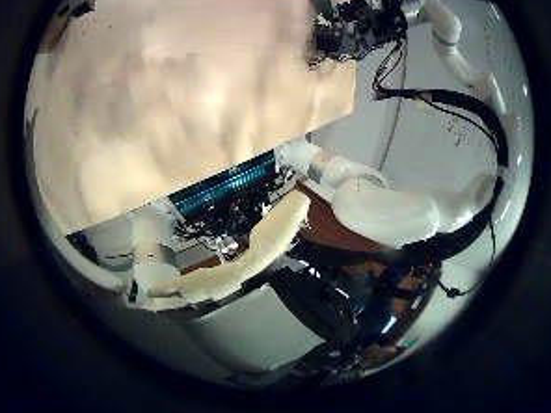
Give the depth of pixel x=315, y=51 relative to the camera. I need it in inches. roughly 8 inches
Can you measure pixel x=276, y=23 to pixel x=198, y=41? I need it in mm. roughly 174 millimetres
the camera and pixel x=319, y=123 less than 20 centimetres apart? no
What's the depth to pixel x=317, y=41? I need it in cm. roughly 18 centimetres
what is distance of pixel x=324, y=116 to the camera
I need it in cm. roughly 40 centimetres
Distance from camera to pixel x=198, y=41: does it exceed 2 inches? yes
